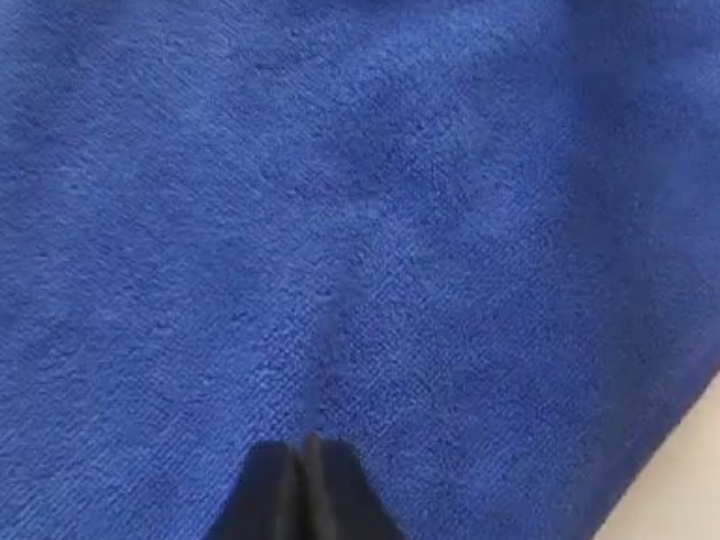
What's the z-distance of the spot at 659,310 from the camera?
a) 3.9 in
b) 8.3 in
b)
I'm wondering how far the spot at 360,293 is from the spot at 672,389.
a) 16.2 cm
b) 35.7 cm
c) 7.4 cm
c)
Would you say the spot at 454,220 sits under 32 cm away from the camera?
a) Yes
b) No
a)
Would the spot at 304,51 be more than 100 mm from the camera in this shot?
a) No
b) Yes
b)
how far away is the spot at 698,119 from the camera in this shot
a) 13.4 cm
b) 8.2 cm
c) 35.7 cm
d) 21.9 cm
d)
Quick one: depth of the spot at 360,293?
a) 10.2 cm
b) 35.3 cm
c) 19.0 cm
c)
